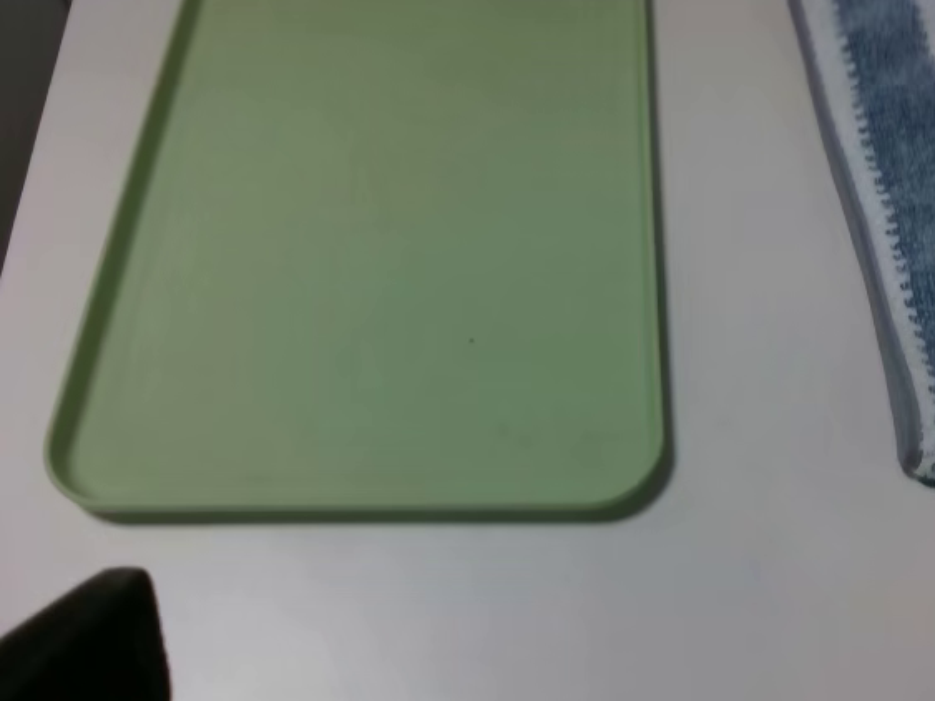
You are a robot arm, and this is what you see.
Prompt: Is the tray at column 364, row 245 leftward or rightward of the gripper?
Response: left

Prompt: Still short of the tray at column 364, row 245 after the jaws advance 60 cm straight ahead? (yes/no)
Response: no

